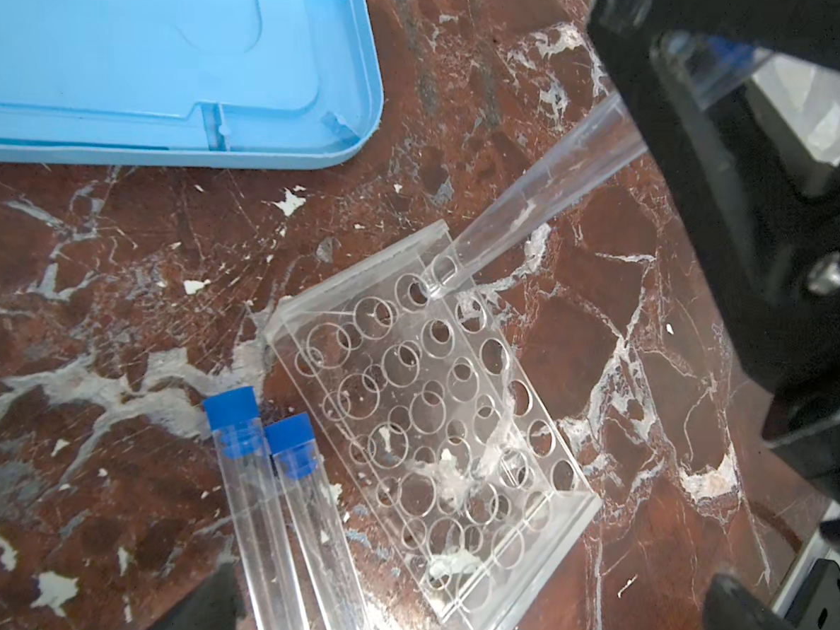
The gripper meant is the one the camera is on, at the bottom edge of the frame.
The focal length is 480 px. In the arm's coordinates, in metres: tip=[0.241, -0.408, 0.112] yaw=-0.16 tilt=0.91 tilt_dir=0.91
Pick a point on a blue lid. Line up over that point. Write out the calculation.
Blue lid: at (85, 35)
Where the gripper would land: (319, 554)
Offset right in the picture ≈ -0.097 m
Offset up in the picture ≈ 0.164 m
Picture right, in the arm's axes = (cos(yaw), sin(yaw)) = (cos(-0.16), sin(-0.16)) = (0.987, -0.159)
Picture up, in the arm's axes = (-sin(yaw), cos(yaw)) = (0.159, 0.987)
Move = offset right × picture right + offset up × picture up = -0.097 × (0.987, -0.159) + 0.164 × (0.159, 0.987) = (-0.070, 0.177) m
Target = tip + move = (0.241, -0.408) + (-0.070, 0.177) = (0.171, -0.231) m
Distance to move = √((-0.070)² + 0.177²) = 0.190 m
Already lined up (within 0.02 m)? 0.190 ≥ 0.02, so no
